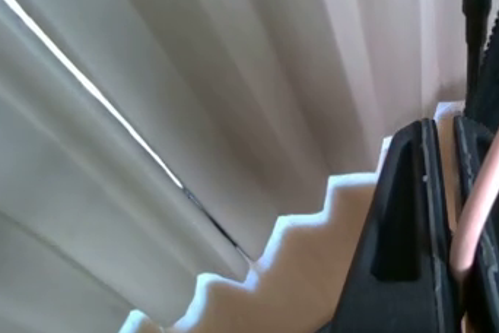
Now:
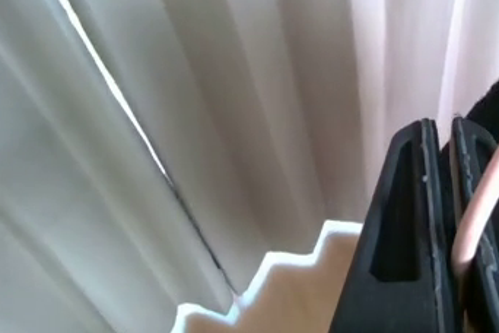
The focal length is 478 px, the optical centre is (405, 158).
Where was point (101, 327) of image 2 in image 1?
[124, 304]
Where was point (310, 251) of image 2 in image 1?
[319, 209]
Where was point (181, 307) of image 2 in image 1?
[200, 277]
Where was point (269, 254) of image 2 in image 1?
[280, 218]
